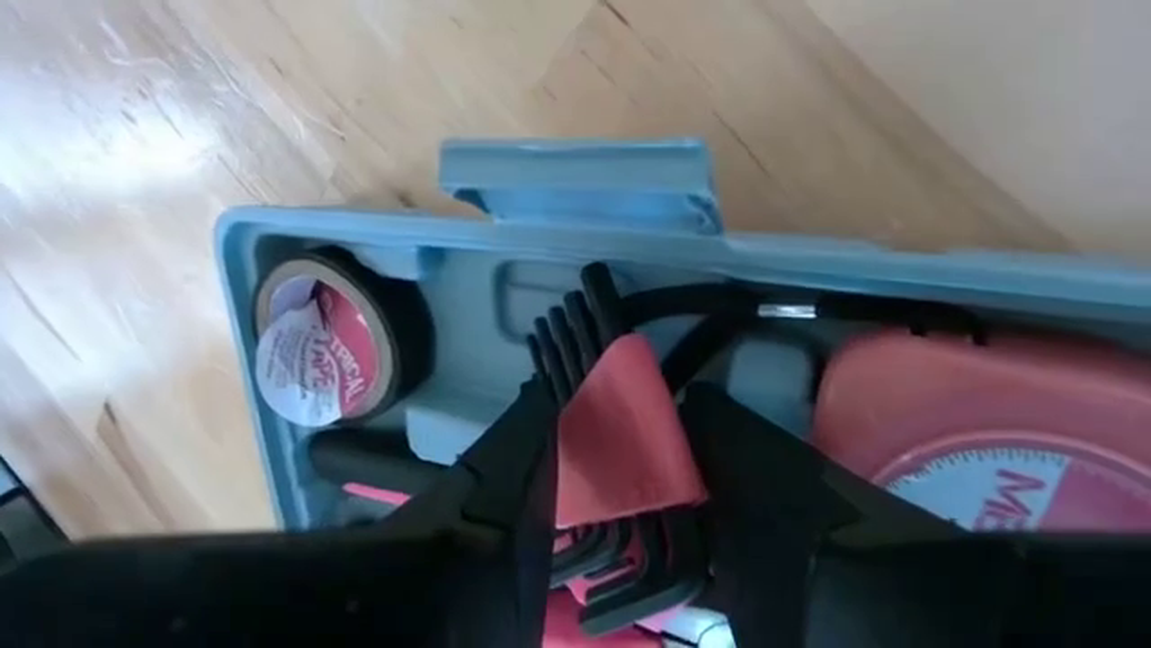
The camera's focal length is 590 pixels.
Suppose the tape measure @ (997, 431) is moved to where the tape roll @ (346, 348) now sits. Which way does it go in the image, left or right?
Left.
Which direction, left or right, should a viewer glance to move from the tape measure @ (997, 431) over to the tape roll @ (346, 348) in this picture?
Left.
